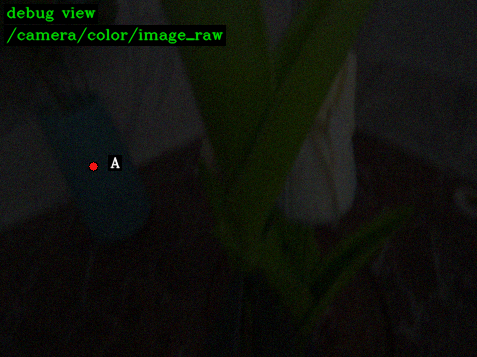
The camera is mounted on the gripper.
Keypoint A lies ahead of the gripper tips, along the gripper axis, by 20.3 cm.
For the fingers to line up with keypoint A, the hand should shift 19.9 cm to the left.
